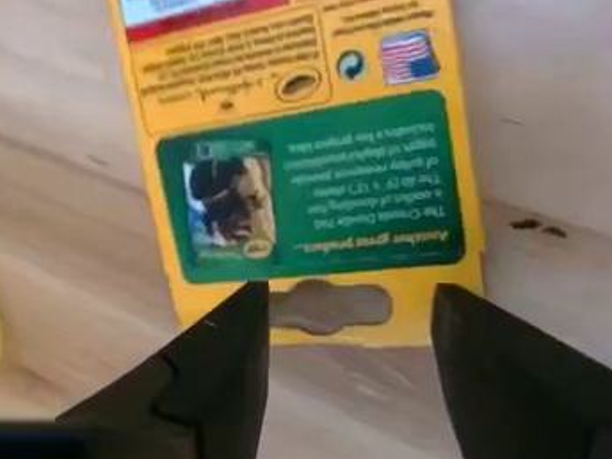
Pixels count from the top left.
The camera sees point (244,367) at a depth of 0.079 m.
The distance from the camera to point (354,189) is 0.115 m.
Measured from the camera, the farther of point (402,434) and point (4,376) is point (4,376).
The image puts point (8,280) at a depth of 0.164 m.
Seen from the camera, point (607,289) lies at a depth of 0.114 m.
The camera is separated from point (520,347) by 0.078 m.
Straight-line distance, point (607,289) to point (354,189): 0.053 m.
